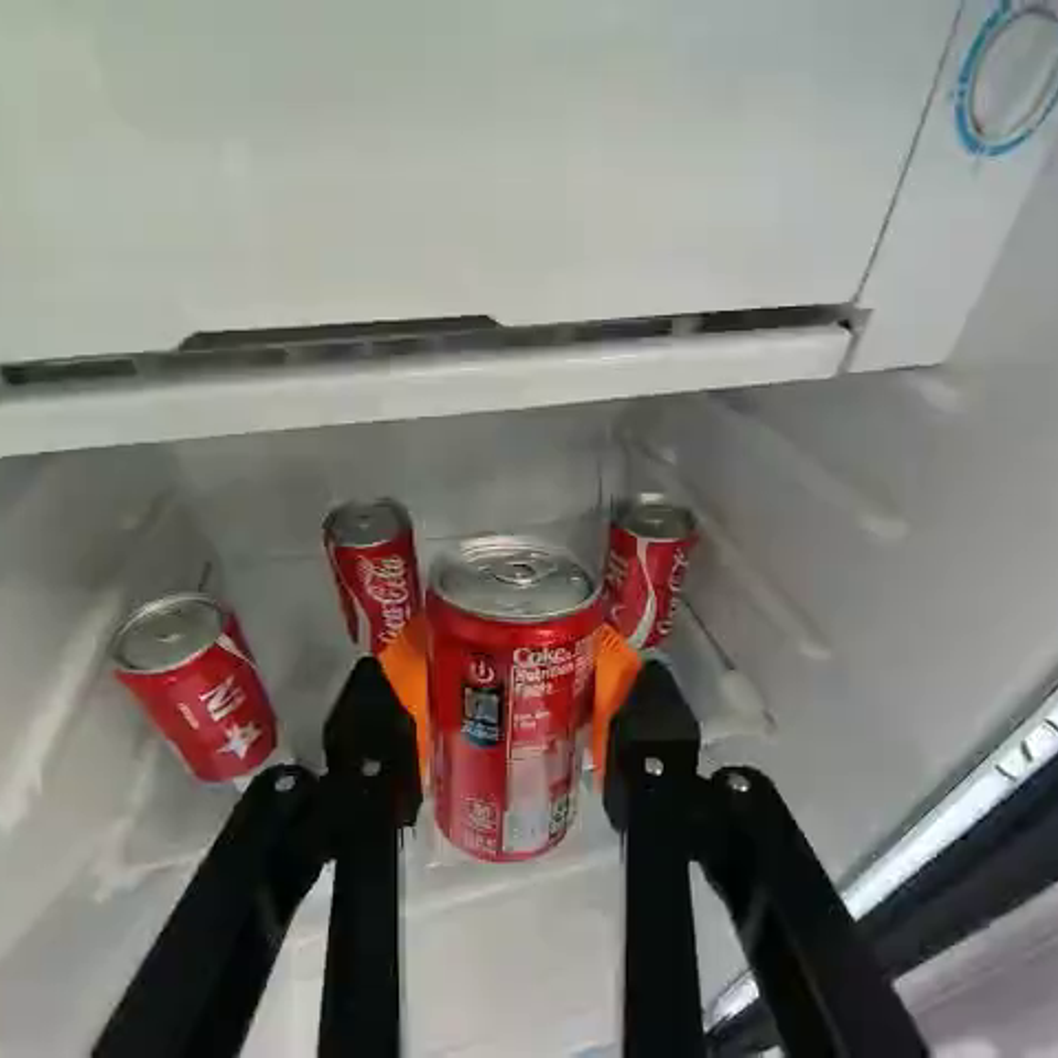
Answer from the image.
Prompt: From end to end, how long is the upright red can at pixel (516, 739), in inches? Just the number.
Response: 4.3

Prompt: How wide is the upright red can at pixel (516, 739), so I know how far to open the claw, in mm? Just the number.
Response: 50

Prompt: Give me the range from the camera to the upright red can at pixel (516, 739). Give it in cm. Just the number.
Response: 15.9

